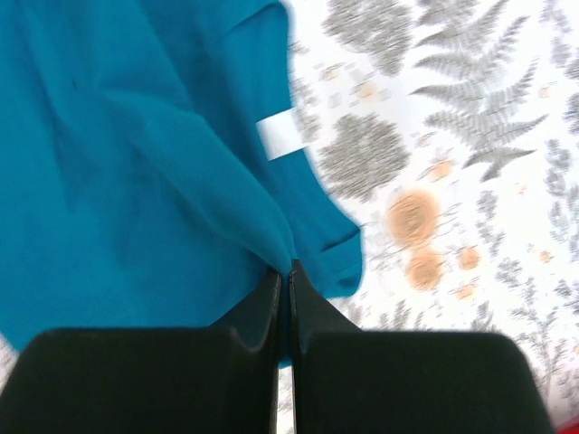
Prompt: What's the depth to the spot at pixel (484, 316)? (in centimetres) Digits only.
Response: 28.2

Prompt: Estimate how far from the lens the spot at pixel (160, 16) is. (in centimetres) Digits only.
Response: 20.0

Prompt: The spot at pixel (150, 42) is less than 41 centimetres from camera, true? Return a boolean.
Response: true

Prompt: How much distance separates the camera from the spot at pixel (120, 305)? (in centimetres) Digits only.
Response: 19.1

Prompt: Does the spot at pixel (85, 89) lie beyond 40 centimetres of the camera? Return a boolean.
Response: false

